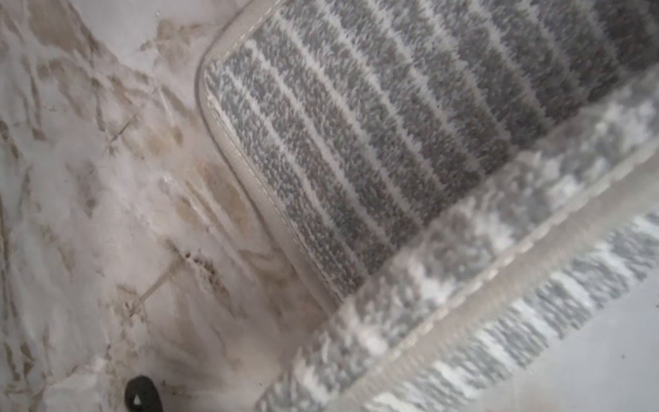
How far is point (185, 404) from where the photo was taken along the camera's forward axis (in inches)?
6.41

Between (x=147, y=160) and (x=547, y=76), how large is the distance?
0.451 ft

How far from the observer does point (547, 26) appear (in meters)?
0.15

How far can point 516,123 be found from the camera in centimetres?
14.9

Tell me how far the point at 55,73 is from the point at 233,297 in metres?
0.10

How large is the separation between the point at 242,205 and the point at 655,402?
6.27 inches

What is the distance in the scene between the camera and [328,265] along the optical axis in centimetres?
15.7

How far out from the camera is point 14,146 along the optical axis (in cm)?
14.8

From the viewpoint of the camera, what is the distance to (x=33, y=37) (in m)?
0.14

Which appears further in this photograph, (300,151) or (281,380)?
(300,151)

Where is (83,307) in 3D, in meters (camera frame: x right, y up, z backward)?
(-0.100, -0.039, -0.156)

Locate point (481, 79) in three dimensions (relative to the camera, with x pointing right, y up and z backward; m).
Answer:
(0.047, 0.038, -0.149)

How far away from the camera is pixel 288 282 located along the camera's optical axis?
159mm

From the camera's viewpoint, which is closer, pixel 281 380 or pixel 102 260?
pixel 281 380

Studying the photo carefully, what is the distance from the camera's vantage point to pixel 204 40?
14.8cm

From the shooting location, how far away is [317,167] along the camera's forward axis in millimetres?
152

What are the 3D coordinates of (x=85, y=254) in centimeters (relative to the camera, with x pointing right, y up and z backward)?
(-9.7, -1.8, -15.4)

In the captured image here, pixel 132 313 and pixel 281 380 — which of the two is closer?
pixel 281 380

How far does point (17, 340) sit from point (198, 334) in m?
0.08

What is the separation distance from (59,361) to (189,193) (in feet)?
0.29

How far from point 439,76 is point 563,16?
0.04 meters
